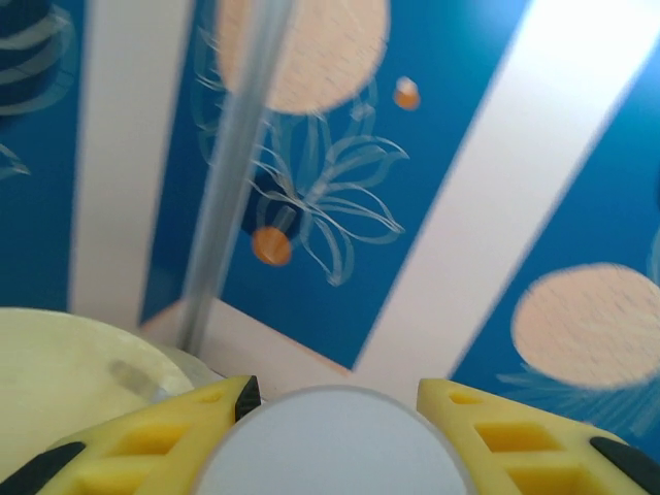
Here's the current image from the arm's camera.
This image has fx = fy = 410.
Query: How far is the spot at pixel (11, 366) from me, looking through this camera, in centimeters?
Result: 29.9
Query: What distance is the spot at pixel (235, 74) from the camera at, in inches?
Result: 19.4
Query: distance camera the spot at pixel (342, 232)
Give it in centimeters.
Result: 56.1
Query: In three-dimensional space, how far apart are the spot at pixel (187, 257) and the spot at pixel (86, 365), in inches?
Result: 11.2
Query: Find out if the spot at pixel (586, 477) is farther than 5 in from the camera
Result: no
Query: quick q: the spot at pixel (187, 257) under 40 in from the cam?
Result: yes
